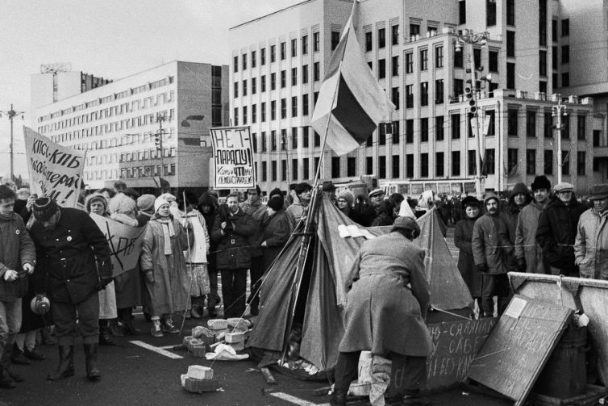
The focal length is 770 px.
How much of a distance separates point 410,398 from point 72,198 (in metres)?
6.32

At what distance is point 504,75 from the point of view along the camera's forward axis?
237ft

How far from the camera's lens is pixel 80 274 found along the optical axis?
8130mm

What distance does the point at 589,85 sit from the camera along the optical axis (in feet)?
263

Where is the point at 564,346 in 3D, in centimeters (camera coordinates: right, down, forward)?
(236, 130, 704)

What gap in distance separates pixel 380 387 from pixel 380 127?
67.9 meters

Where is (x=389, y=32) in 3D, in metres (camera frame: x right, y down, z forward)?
(8.35, -16.57, 75.72)

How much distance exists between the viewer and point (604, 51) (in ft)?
261

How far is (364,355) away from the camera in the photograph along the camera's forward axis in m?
7.59

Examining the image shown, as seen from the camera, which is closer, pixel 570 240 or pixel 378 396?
pixel 378 396

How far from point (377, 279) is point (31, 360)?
4.66 m

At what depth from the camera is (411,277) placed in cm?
700

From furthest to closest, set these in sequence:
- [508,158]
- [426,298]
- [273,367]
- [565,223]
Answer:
1. [508,158]
2. [565,223]
3. [273,367]
4. [426,298]

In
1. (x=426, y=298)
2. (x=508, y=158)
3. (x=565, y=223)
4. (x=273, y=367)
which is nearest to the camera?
(x=426, y=298)

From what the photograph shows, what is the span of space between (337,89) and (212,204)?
431 centimetres

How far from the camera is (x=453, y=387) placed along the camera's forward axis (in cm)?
775

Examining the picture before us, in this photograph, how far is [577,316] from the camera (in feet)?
23.5

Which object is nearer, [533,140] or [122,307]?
[122,307]

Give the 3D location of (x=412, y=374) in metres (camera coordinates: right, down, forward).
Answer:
(0.98, 1.56, 7.00)

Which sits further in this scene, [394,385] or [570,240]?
[570,240]

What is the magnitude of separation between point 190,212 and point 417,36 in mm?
64254

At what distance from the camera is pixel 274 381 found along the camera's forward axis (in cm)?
802

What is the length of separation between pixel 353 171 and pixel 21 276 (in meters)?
72.3
